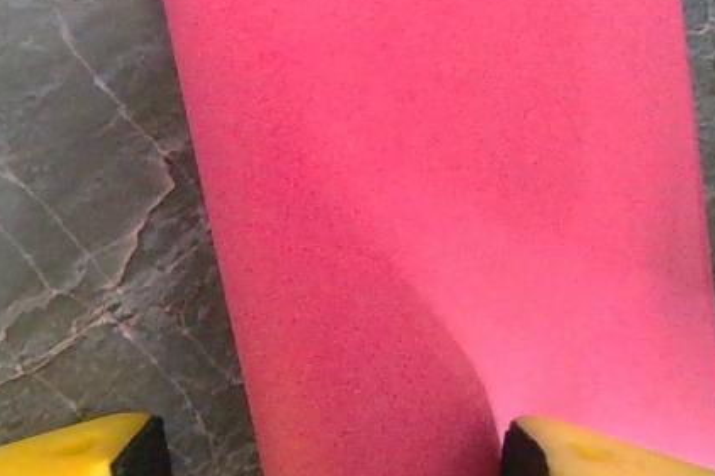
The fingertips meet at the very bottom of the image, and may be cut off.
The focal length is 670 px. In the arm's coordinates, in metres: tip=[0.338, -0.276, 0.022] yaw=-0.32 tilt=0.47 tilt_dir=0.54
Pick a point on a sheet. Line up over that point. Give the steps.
Sheet: pixel (439, 138)
Going straight down, the gripper lands at: (315, 446)
Error right in the image ≈ 0.019 m
Error up in the image ≈ 0.044 m
Image right, in the arm's axes = (cos(yaw), sin(yaw)) = (cos(-0.32), sin(-0.32)) = (0.949, -0.315)
Image up, in the arm's axes = (-sin(yaw), cos(yaw)) = (0.315, 0.949)
Move = error right · image right + error up · image up = 0.019 · (0.949, -0.315) + 0.044 · (0.315, 0.949) = (0.032, 0.036) m
Target = tip + move = (0.338, -0.276) + (0.032, 0.036) = (0.370, -0.240) m
Distance to move = √(0.032² + 0.036²) = 0.048 m
Lined up to begin with (within 0.02 m)? 0.048 ≥ 0.02, so no
